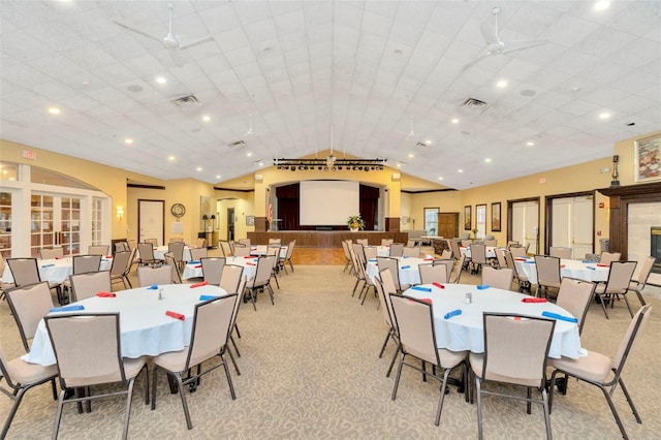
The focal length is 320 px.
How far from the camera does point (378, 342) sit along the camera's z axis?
3.99 meters

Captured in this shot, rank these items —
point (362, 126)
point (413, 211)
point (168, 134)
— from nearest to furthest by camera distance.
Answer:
point (168, 134)
point (362, 126)
point (413, 211)

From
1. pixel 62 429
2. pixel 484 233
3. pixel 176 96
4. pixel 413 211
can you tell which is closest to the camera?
pixel 62 429

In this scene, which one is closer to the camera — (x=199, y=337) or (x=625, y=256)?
(x=199, y=337)

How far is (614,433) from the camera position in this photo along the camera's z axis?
234 cm

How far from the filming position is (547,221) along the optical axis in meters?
11.1

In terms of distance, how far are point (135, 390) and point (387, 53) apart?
6321 mm

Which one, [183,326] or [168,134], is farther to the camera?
[168,134]

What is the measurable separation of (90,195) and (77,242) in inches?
59.1

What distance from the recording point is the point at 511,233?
1339cm

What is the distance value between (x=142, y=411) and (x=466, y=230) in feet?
57.8

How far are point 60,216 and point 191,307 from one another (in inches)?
366

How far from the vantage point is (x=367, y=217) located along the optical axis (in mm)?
20578

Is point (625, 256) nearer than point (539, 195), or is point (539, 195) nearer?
point (625, 256)

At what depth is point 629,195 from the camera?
7.32 meters

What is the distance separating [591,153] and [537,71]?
483cm

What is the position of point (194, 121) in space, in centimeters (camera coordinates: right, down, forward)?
(-351, -255, 839)

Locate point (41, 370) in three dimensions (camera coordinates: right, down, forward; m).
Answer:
(-2.03, 1.06, 2.29)

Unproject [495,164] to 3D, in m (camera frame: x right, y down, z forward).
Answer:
(5.97, -2.00, 11.76)

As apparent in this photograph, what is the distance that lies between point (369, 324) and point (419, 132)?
290 inches

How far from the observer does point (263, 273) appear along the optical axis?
5449 mm

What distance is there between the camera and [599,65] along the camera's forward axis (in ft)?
16.0

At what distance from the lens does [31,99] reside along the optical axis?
5.74 meters
